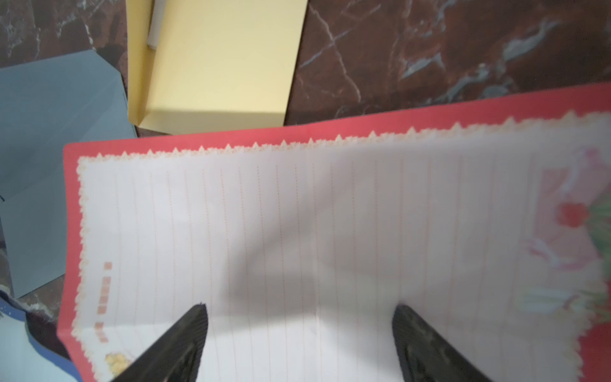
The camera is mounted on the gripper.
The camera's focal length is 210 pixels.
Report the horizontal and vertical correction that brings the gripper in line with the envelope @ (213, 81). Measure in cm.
left by 5.3; up by 8.6

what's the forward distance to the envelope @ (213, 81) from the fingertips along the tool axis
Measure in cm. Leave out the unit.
7.9

